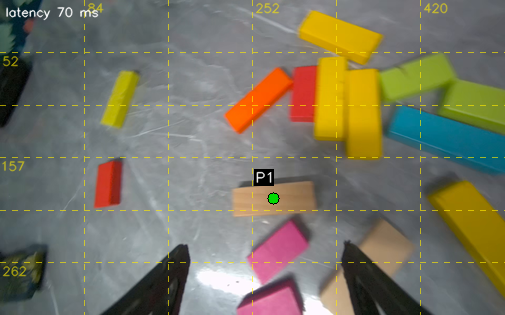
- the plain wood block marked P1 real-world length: 8.8 centimetres
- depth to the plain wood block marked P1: 19.0 centimetres
